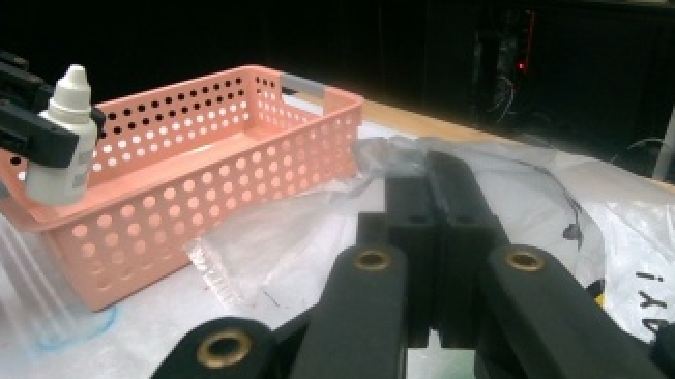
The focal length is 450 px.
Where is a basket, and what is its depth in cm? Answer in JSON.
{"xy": [206, 166], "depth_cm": 33.8}
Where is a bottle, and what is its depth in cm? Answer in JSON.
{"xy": [56, 185], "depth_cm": 25.9}
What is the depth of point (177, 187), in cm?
32.5
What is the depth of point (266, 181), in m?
0.388
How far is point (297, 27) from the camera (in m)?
1.428
